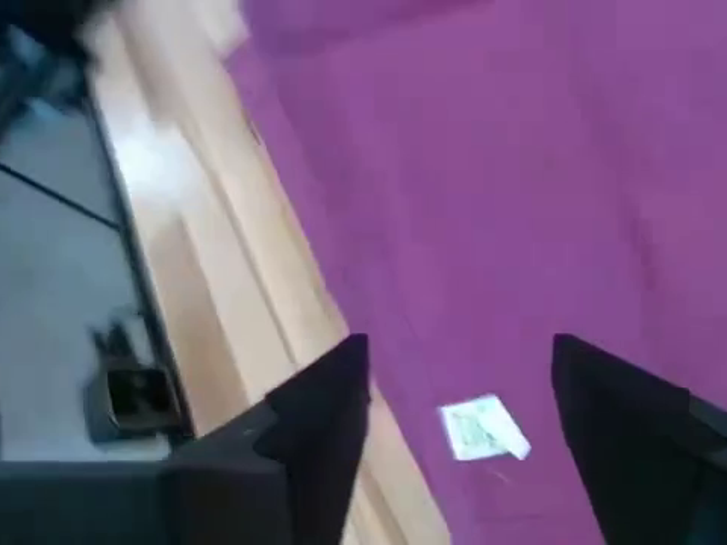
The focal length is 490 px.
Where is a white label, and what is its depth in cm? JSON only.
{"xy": [480, 429], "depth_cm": 23.4}
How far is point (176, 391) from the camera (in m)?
0.335
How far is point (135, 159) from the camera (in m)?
0.433
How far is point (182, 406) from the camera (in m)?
0.330
